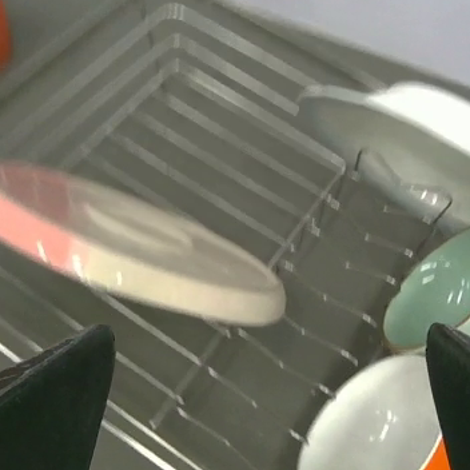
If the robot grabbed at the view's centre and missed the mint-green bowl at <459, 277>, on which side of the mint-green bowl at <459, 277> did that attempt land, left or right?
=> left
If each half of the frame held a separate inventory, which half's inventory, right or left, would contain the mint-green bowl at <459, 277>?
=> right
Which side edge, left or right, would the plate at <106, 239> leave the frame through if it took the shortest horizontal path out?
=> left
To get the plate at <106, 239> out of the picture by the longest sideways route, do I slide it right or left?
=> right
